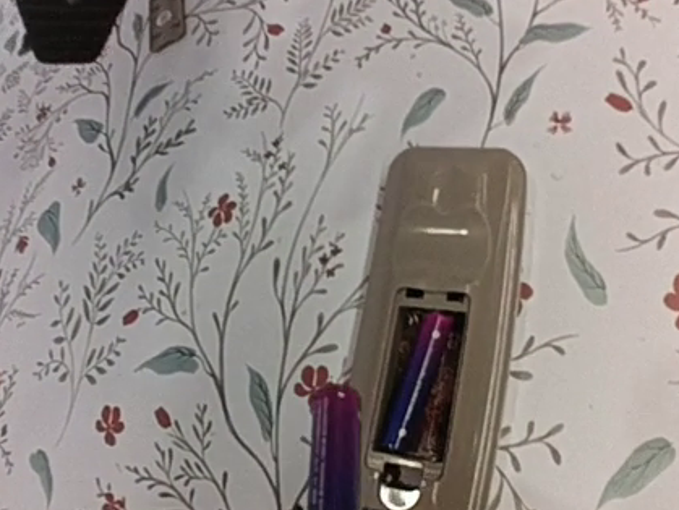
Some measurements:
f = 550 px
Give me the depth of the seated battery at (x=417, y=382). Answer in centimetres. 15.9
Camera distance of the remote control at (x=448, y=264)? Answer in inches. 6.6
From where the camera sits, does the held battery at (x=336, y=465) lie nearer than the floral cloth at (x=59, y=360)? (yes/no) yes
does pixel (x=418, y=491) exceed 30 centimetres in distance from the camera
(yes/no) no
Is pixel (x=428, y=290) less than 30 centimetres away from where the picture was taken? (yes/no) yes
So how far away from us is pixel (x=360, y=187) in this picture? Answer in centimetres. 21.3
